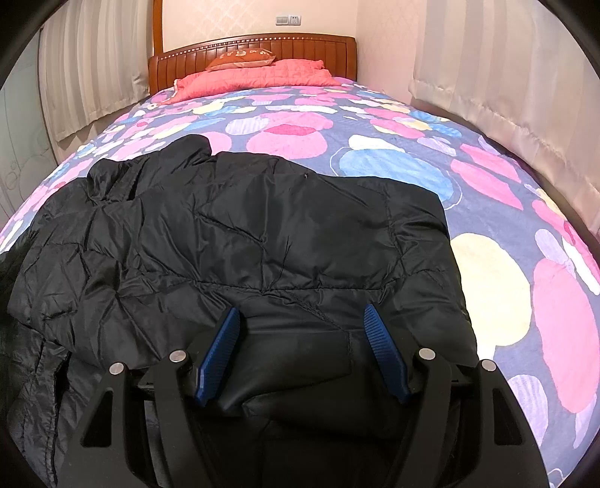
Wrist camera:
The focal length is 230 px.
How far off is the black puffer jacket located at 240,240 from whoever took this picture?
Options: 13 cm | 29 cm
Answer: 13 cm
The bed located at 375,124 — depth?
Options: 40 cm | 19 cm
Answer: 40 cm
Length of the straight line joining the black puffer jacket located at 240,240 and the red pillow located at 259,76?
Options: 114 cm | 77 cm | 166 cm | 53 cm
Answer: 114 cm
